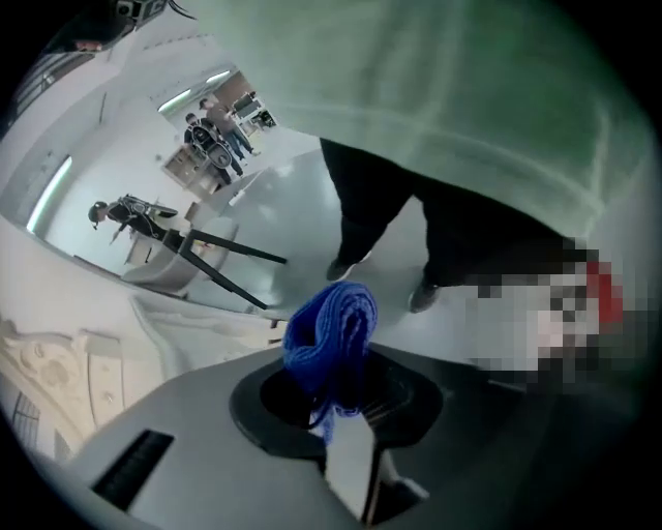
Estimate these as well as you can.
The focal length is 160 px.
Q1. Depth order question: does the blue cloth located at (x=332, y=336) come after the surface at (x=263, y=213) going away from the camera? Answer yes or no.
A1. No

Q2. Compute the depth of the surface at (x=287, y=164) in camera coordinates. [centimetres]
A2. 180.4 centimetres

Q3. dist the surface at (x=344, y=350) to the blue cloth located at (x=332, y=336), in centimetres?
A3. 1.3 centimetres

Q4. Estimate depth: the surface at (x=294, y=283). [centimetres]
A4. 100.5 centimetres

Q5. What is the distance between the camera and the surface at (x=409, y=273), in centimetres?
A5. 81.2 centimetres

